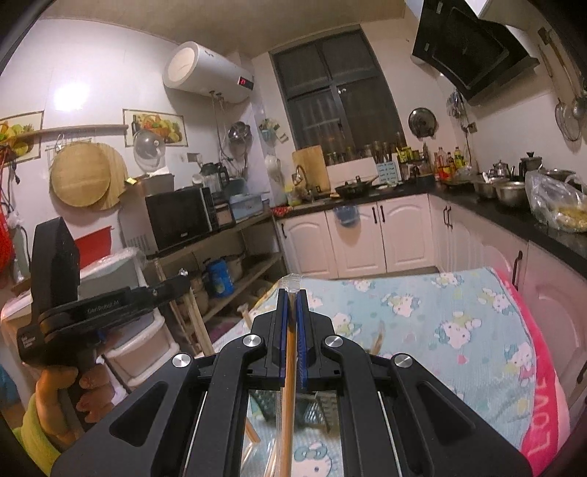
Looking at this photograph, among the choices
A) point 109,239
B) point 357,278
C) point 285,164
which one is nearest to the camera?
point 109,239

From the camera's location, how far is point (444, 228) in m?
1.176

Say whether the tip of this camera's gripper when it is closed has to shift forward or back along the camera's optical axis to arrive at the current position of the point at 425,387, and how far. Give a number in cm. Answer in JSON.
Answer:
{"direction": "back", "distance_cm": 7.8}

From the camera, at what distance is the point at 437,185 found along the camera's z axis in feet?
4.507

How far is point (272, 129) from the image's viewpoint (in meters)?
2.158

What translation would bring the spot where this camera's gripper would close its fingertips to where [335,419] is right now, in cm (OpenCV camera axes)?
(6.1, 21.3, 11.0)

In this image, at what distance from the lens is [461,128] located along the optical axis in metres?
1.361

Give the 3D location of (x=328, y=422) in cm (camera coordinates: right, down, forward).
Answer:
(5.4, 26.3, 24.6)

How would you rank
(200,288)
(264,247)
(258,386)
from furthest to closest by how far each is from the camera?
1. (264,247)
2. (200,288)
3. (258,386)

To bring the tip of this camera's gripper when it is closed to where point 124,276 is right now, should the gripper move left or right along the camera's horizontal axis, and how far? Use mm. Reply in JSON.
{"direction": "left", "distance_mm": 682}

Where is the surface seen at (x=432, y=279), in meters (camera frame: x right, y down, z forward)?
(0.426, 0.117, 0.579)

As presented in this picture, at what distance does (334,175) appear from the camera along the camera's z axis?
85.43 inches

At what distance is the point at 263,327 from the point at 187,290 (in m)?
0.130

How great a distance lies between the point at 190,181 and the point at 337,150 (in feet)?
4.894

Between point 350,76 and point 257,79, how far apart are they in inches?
41.81

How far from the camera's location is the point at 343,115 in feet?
6.790

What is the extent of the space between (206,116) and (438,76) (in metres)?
2.279

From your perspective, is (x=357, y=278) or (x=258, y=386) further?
(x=357, y=278)

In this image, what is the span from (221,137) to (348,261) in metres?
1.598

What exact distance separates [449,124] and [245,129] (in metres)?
1.987

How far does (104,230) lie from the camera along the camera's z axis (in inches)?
26.38

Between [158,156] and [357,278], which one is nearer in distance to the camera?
[158,156]

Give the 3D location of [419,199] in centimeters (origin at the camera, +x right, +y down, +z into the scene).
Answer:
(94.0, -30.6, 145.6)

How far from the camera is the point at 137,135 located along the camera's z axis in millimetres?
1092

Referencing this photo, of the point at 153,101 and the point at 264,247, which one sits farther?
the point at 264,247

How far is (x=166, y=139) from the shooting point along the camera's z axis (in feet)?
4.389

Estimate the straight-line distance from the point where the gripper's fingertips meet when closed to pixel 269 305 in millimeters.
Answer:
616
